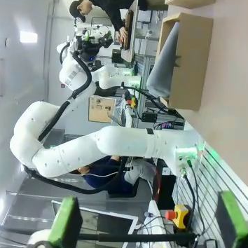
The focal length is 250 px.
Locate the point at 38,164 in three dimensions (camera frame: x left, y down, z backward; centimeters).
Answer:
(32.2, 14.9, -89.9)

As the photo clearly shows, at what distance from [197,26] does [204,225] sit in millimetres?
639

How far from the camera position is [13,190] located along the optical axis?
153.47 inches

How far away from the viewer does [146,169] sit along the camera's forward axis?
2891mm

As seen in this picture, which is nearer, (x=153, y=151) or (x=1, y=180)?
(x=153, y=151)

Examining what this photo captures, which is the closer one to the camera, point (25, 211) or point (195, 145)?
point (195, 145)

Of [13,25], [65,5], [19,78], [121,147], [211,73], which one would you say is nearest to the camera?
[211,73]

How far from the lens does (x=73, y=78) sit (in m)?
1.067

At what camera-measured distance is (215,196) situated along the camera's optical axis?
2.452 ft

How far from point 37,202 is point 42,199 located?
0.120 metres

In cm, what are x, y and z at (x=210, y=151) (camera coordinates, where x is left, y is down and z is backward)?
(-29.4, 9.3, -81.9)

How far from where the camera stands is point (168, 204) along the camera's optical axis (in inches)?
93.76

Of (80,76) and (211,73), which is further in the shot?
(80,76)

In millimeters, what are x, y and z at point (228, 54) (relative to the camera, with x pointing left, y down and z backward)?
(-217, -147, -482)

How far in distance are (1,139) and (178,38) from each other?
11.296 ft

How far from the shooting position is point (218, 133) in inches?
20.28

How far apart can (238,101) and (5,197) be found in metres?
3.977

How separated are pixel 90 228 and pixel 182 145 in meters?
0.554

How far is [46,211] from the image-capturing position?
3610 mm

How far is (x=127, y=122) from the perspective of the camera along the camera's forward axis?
2.696 metres

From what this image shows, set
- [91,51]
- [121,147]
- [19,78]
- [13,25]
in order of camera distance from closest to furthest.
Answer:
[121,147] < [91,51] < [13,25] < [19,78]

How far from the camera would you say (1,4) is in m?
2.853

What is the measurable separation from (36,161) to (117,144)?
12.50 inches
